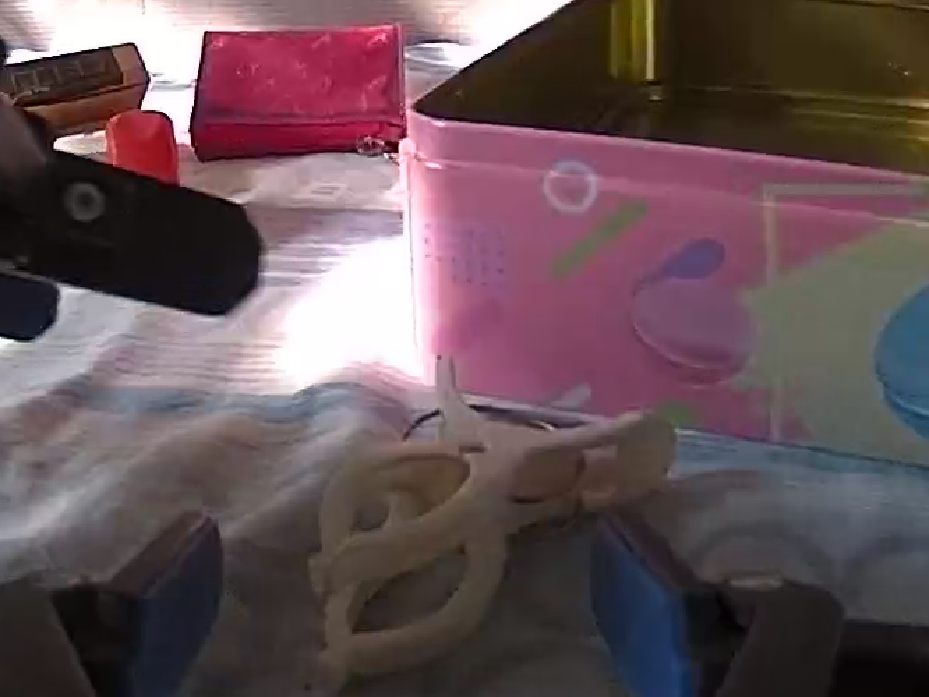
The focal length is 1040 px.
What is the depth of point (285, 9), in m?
0.57
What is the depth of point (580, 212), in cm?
22.5
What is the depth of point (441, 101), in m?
0.27
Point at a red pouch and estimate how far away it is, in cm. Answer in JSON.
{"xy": [274, 89], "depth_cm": 45.6}
